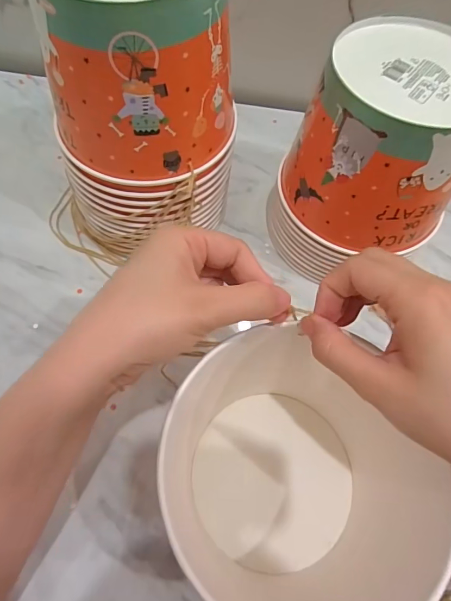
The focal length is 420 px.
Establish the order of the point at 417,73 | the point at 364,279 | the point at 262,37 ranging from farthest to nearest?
the point at 262,37
the point at 417,73
the point at 364,279

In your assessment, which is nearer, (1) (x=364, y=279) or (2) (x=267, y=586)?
(1) (x=364, y=279)

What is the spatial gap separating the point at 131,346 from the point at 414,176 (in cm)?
23.9

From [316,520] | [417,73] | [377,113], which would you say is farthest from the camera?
[316,520]

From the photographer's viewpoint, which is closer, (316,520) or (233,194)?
(316,520)

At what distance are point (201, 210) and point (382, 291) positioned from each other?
220 millimetres

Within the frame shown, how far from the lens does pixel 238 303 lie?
0.219 meters

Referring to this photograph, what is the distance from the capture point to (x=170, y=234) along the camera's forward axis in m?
0.227

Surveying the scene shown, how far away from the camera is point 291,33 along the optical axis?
1.546ft

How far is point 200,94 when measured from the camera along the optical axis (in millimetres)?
294

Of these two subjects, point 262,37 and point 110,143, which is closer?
point 110,143

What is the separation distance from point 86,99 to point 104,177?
0.234 feet

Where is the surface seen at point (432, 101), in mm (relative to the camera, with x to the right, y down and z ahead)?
(149, -144, 297)

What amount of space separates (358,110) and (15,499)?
316 millimetres

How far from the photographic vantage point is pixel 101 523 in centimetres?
33.8

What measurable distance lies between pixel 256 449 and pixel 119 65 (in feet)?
1.001

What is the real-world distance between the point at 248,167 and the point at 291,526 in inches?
14.91

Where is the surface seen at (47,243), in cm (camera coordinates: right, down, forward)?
(-18.8, -6.1, 43.8)

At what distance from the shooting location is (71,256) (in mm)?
432

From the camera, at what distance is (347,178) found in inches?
12.82

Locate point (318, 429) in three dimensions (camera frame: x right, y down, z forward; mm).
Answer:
(80, 110, 373)

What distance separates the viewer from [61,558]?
32.7cm

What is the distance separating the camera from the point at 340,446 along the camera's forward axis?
1.202ft
